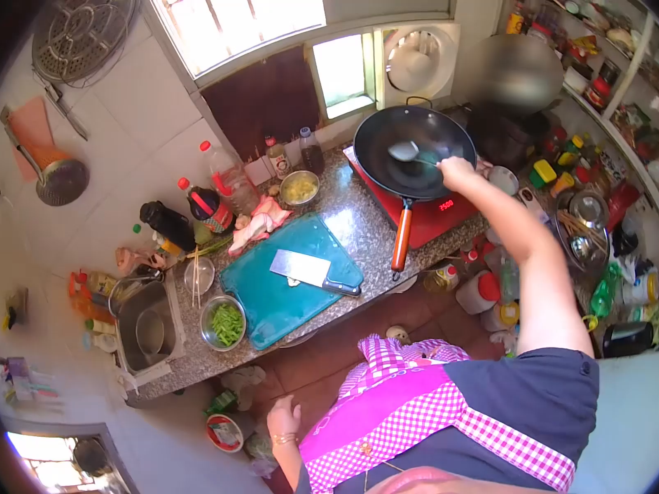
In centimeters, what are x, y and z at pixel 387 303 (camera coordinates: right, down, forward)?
(31.8, 31.6, 135.5)

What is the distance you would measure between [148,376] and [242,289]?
58.9 cm

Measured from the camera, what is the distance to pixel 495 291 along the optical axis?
1058 millimetres

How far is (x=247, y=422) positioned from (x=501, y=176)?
167.4 centimetres

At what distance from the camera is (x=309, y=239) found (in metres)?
0.792

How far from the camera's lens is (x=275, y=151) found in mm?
753

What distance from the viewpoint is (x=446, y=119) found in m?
0.654

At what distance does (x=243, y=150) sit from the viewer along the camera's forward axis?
72.6cm

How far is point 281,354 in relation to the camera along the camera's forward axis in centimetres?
139.2

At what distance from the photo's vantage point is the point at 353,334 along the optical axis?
1362mm

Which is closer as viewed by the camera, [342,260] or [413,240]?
[413,240]

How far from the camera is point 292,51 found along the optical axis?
0.507 metres

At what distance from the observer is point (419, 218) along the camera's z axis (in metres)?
0.667

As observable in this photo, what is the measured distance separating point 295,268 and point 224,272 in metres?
0.253

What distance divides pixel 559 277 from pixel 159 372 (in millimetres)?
1151

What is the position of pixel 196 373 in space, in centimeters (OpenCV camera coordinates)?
(-45.8, 42.8, 69.3)

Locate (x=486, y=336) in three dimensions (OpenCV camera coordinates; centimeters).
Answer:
(89.7, 52.2, 117.9)

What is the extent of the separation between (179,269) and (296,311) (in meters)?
0.516

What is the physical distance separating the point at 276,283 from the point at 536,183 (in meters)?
1.030
